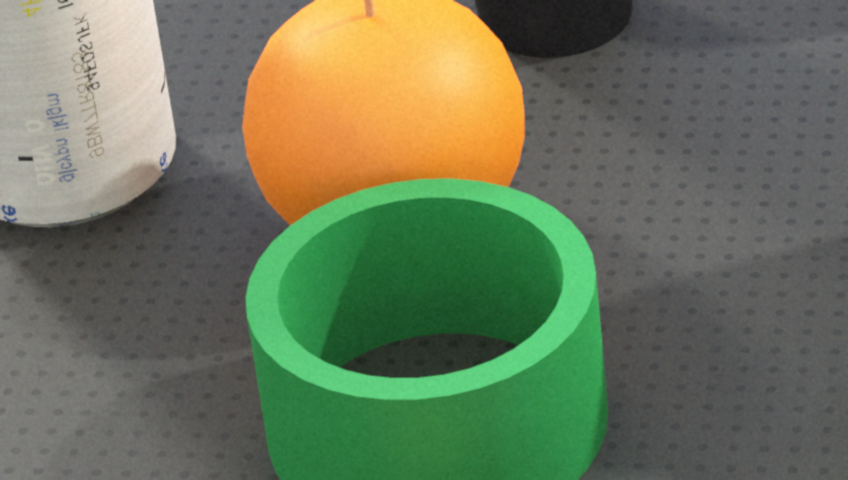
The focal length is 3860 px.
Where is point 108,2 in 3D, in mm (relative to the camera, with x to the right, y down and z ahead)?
(-89, -67, 1092)

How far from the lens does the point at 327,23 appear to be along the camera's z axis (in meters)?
1.08

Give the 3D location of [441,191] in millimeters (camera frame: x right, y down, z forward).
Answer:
(5, -13, 1050)

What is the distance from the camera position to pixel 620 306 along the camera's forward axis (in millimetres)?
1080

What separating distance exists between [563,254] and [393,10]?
0.10 metres

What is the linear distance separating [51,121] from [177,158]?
0.203 ft

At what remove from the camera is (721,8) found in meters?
1.19

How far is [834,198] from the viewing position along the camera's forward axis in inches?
43.67

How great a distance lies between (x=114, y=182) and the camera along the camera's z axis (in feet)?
3.69

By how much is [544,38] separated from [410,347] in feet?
0.46

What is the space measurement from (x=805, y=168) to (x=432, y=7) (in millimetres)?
124

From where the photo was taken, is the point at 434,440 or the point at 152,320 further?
the point at 152,320

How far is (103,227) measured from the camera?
113.2cm

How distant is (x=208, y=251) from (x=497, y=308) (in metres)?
0.10

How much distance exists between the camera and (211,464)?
3.424 ft

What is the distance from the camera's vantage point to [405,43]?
3.496 feet

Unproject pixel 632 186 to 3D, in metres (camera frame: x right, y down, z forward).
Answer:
(0.061, -0.016, 1.123)

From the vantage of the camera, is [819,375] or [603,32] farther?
[603,32]

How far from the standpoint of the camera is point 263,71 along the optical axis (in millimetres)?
1081

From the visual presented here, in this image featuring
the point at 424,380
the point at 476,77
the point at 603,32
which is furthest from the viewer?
the point at 603,32

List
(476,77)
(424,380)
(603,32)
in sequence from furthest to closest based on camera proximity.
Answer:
(603,32) → (476,77) → (424,380)

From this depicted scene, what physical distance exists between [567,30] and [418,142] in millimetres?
125
